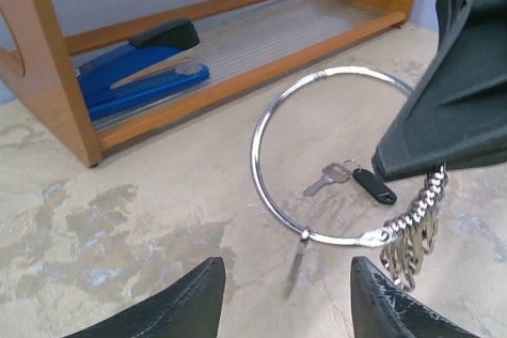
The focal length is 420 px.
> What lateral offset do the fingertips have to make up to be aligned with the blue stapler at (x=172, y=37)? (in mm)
Should be 124 mm to the left.
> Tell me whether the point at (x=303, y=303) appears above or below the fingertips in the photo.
The point at (x=303, y=303) appears below the fingertips in the photo.
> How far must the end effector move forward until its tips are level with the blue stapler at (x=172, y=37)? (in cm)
That'd be 30.7 cm.
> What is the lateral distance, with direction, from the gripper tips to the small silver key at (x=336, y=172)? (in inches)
Estimate: 1.3 in to the right.
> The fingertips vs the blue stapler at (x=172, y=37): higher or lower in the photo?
In the photo, the fingertips appear lower than the blue stapler at (x=172, y=37).
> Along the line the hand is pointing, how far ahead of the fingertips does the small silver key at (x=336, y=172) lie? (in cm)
About 19.1 cm along the axis.
